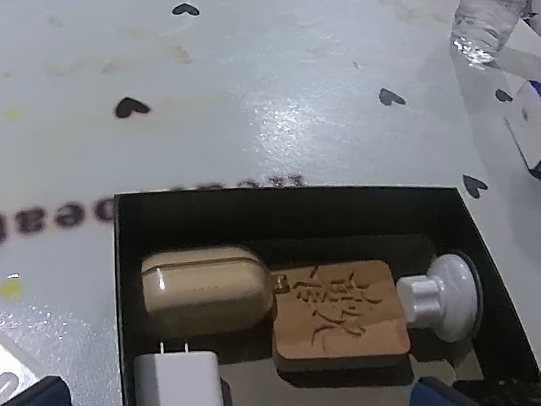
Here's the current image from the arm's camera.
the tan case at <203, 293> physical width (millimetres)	44
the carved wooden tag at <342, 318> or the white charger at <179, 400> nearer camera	white charger
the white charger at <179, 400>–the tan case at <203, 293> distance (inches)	2
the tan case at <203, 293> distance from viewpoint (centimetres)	25
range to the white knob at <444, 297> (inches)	11
